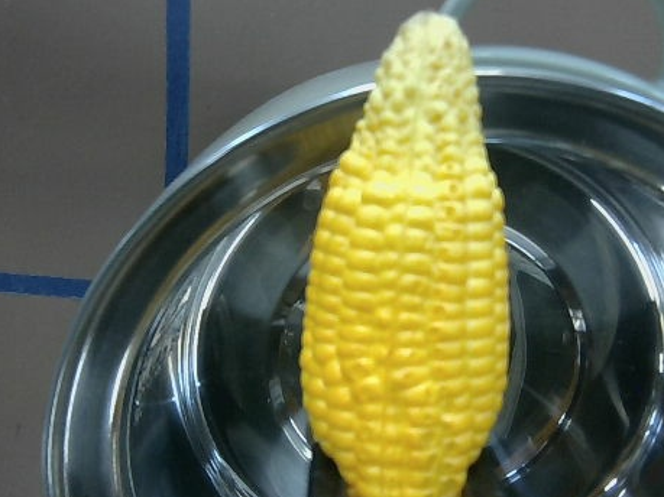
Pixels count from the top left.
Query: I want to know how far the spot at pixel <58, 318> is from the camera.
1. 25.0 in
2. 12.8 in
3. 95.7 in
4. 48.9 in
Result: 2
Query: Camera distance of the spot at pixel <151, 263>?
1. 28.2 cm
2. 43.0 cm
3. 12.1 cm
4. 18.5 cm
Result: 4
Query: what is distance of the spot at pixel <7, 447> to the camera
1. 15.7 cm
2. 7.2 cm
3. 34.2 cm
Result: 3
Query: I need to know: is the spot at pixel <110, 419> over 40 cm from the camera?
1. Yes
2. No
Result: 2
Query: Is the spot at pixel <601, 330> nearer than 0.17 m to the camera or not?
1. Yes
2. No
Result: 2
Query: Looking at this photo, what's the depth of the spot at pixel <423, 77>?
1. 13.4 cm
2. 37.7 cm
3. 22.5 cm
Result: 1
